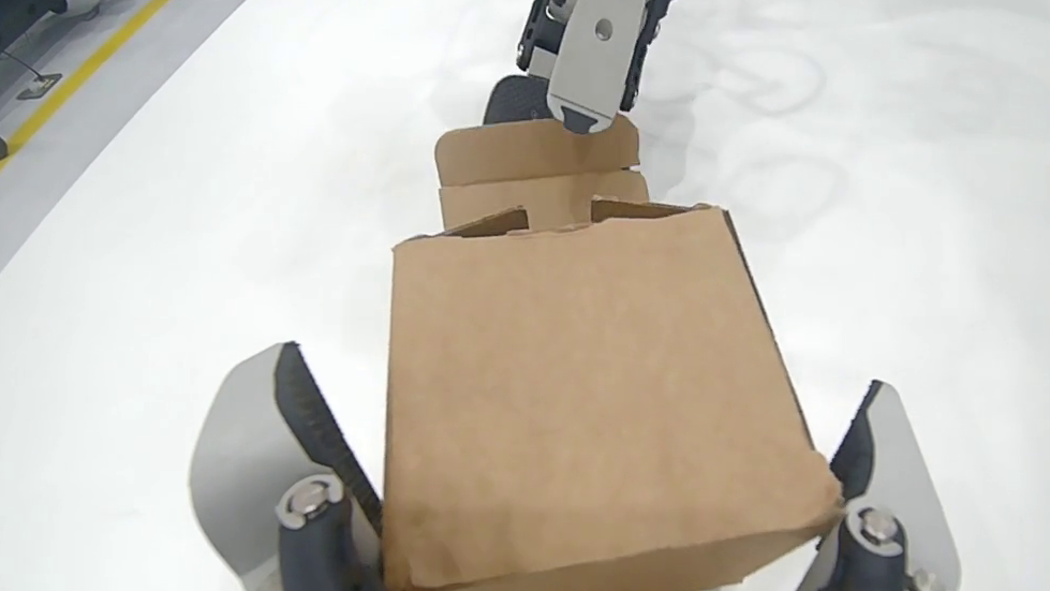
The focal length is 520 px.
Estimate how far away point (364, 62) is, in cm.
30.3
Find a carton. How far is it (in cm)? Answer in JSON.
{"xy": [578, 387], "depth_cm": 9.7}
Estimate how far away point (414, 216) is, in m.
0.237
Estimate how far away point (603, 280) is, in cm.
11.3
